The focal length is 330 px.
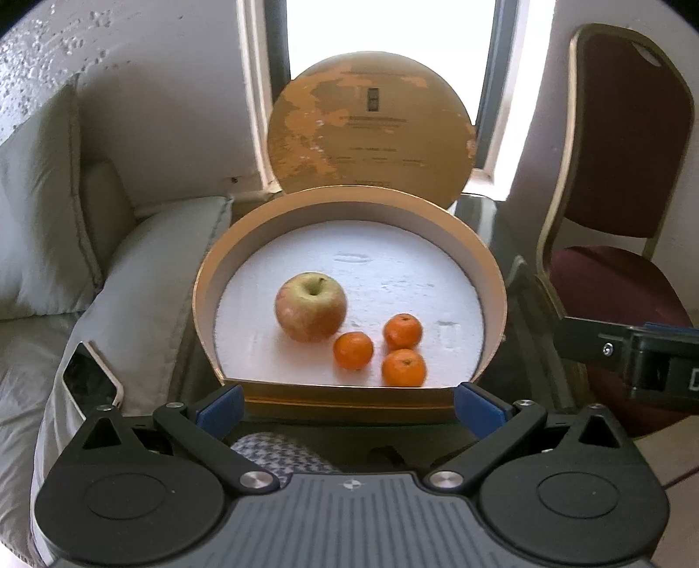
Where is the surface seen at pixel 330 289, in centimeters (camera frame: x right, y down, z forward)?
(-3.0, -2.1, 37.2)

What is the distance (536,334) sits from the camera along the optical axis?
45.9 cm

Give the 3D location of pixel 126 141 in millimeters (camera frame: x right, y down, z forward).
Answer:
(-531, -382, 538)

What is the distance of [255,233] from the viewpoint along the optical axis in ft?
1.594

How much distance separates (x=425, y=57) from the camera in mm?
562

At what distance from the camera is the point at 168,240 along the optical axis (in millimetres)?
531

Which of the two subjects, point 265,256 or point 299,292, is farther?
point 265,256

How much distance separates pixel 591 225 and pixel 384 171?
1.470ft

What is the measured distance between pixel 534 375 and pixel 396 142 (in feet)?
1.475

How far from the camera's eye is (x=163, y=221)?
1.879ft

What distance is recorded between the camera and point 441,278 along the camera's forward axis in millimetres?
466

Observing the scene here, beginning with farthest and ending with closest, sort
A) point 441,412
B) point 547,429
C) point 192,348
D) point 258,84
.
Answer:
point 258,84
point 192,348
point 441,412
point 547,429

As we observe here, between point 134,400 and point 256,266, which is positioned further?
point 256,266

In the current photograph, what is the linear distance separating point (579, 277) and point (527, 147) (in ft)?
0.948

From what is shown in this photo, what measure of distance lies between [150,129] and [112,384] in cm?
54.3

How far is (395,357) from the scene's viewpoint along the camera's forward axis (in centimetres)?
34.9

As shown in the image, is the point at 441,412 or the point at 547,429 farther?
the point at 441,412

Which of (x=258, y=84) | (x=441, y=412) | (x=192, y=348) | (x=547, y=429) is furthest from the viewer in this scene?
(x=258, y=84)

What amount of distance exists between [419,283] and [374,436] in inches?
8.73

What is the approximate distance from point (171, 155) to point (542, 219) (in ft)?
2.669

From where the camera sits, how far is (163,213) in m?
0.596

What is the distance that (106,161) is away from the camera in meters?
0.522

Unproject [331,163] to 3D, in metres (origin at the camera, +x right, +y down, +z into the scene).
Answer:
(-0.046, -0.258, 0.545)
